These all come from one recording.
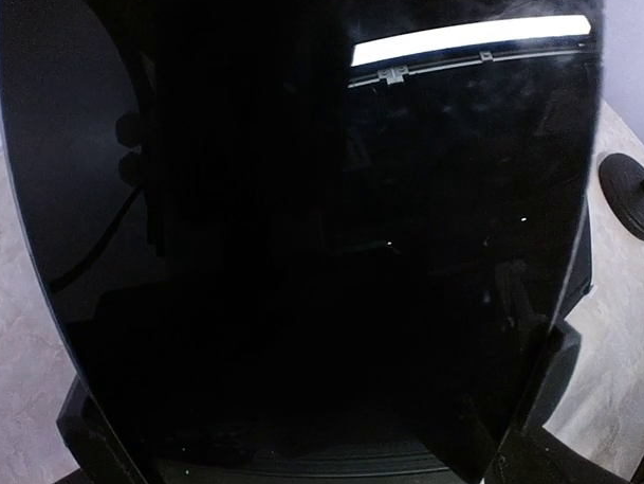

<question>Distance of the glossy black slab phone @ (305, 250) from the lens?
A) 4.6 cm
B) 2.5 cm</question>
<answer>A) 4.6 cm</answer>
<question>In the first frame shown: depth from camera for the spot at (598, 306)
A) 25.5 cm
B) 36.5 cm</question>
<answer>A) 25.5 cm</answer>
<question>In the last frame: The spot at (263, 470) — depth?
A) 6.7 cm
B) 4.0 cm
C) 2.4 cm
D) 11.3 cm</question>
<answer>A) 6.7 cm</answer>
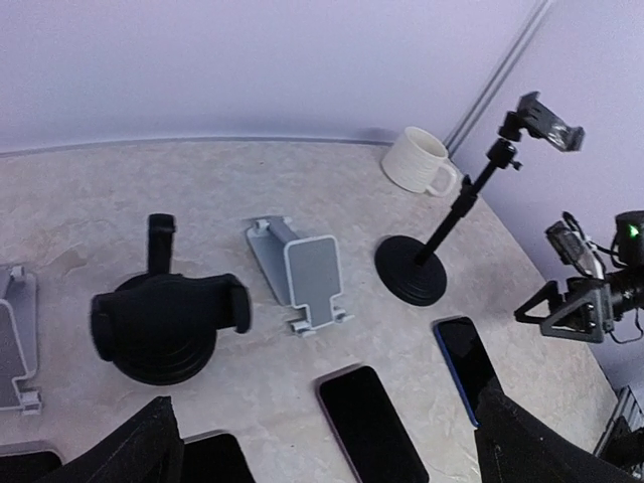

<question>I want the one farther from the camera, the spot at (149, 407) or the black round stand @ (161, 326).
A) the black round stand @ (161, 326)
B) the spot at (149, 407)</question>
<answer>A) the black round stand @ (161, 326)</answer>
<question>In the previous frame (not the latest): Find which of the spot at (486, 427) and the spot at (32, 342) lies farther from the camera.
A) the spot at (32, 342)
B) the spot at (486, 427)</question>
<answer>A) the spot at (32, 342)</answer>
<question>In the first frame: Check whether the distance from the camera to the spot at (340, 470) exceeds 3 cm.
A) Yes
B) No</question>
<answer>A) Yes</answer>
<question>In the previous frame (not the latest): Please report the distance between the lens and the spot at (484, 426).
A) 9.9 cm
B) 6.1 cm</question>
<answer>B) 6.1 cm</answer>
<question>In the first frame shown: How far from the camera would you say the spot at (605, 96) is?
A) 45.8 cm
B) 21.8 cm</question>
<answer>A) 45.8 cm</answer>
